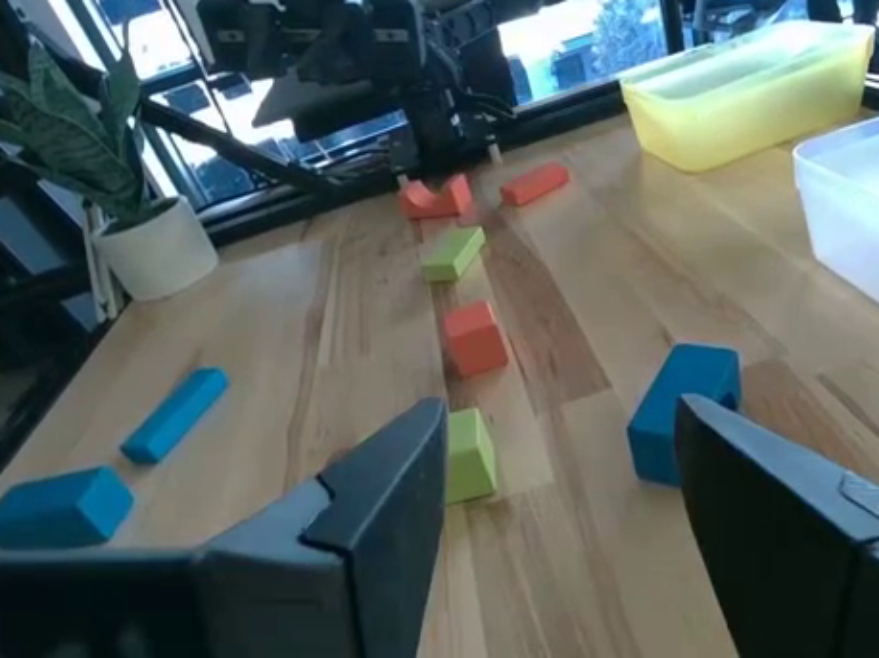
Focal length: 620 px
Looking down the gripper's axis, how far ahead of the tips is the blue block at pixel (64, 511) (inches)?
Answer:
6.5 inches
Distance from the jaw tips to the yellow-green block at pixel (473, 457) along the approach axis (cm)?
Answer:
14.4 centimetres
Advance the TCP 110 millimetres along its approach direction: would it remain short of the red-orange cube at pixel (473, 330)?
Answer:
Yes
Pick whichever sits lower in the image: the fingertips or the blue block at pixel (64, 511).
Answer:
The blue block at pixel (64, 511)
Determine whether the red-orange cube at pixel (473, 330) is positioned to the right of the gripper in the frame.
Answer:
No
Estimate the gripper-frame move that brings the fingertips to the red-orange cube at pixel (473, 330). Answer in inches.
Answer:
Left by 1.2 inches; down by 3.1 inches; forward by 9.4 inches
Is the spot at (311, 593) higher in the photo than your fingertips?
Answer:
No
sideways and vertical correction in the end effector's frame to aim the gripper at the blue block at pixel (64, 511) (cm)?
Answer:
Left by 23.9 centimetres; down by 15.1 centimetres
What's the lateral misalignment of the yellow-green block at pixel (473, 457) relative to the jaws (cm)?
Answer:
Left by 2.6 centimetres
